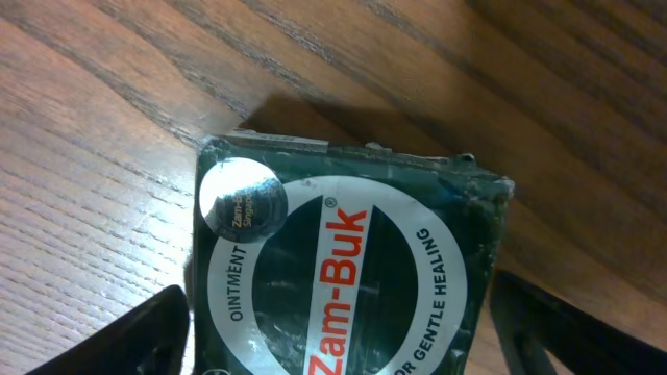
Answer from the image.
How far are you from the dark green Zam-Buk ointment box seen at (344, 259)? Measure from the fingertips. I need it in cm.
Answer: 3.3 centimetres.
